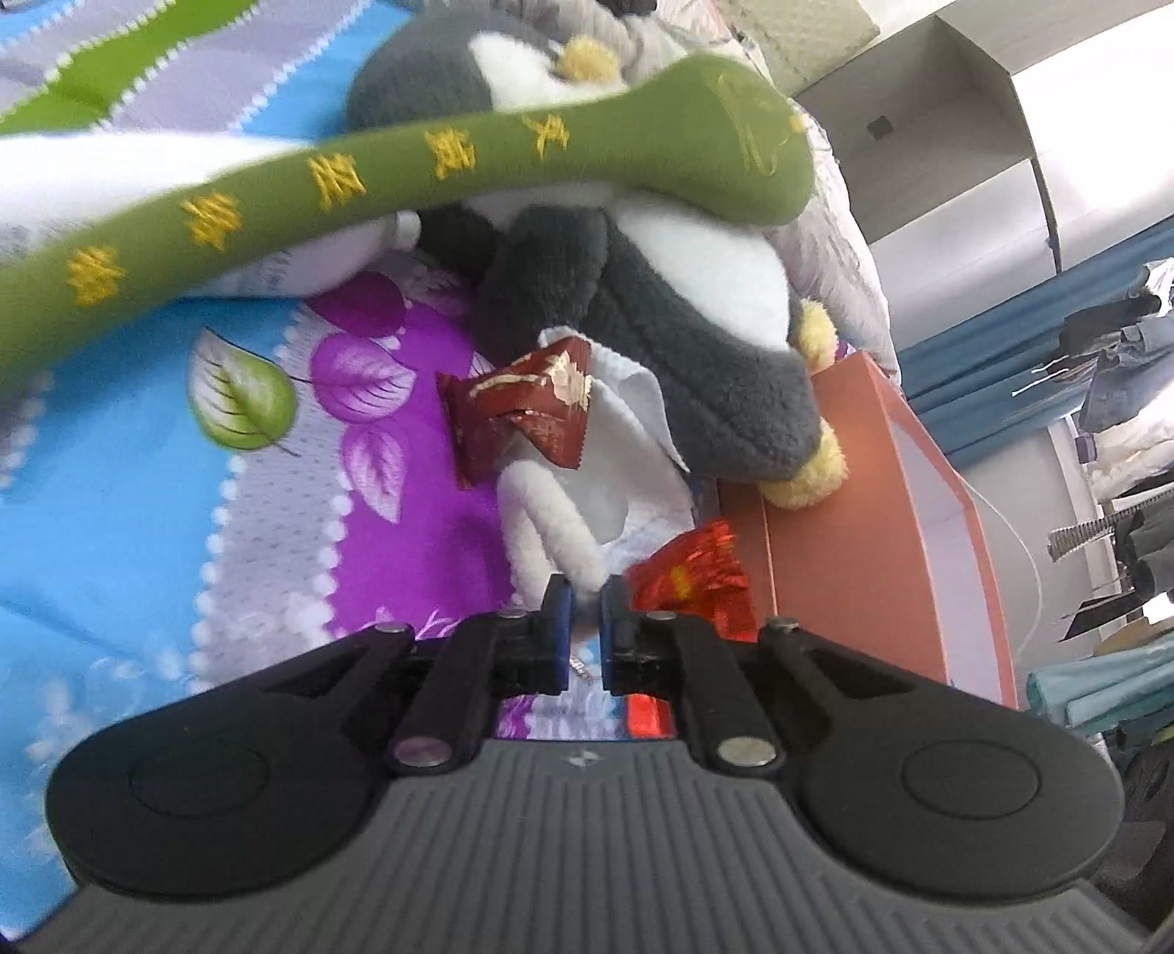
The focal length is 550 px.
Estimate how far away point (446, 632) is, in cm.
18.2
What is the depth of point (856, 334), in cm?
67.0
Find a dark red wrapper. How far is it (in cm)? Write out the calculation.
Position in the image: (518, 415)
Opposite edges: (450, 431), (590, 398)
Size in the image = √((590 - 450)² + (431 - 398)²) = 144 px
Actual size ≈ 5.8 cm
Depth = focal length × actual size / size in the image = 550 × 5.8 / 144 = 22.2 cm
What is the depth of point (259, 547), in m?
0.150
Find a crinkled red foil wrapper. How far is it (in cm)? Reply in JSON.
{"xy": [694, 580], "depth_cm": 21.7}
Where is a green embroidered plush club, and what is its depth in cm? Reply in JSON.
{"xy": [412, 191], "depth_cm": 14.8}
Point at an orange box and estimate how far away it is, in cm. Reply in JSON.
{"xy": [844, 558], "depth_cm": 26.6}
